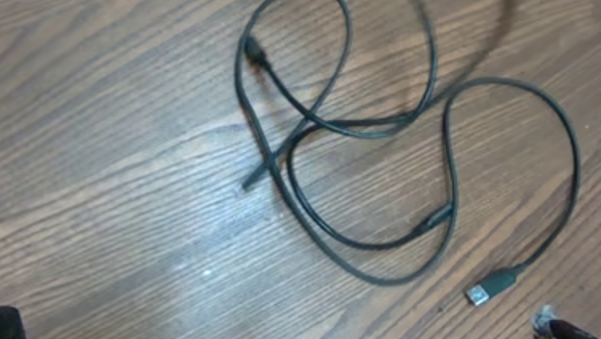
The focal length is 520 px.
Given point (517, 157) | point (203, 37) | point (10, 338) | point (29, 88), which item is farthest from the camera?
point (517, 157)

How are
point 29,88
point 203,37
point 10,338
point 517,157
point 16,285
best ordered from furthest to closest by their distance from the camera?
point 517,157
point 203,37
point 29,88
point 16,285
point 10,338

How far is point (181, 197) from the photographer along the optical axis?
0.363 metres

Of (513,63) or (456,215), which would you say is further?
(513,63)

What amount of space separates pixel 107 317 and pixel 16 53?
0.638ft

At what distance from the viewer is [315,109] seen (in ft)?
1.314

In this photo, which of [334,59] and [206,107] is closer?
[206,107]

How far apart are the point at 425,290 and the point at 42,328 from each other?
26.5 centimetres

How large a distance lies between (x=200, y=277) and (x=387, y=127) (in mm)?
183

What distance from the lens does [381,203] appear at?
0.398 metres

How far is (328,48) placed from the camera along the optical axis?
417 mm

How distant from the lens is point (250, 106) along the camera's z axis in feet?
1.279

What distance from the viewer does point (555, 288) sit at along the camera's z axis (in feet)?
1.369

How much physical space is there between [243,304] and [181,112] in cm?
14.3

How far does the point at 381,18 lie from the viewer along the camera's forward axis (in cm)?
43.5

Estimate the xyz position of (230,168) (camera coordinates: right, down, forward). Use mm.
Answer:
(-51, -1, 376)

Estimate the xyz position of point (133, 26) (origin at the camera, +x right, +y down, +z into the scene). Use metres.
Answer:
(-0.125, -0.107, 0.382)

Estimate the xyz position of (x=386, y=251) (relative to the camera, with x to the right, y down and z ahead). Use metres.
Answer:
(0.063, 0.061, 0.390)

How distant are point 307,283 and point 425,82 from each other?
0.192 metres

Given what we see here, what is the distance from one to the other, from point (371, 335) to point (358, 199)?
9.8 cm

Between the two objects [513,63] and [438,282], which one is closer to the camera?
[438,282]

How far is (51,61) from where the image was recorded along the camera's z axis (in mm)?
362

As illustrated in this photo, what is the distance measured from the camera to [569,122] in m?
0.456
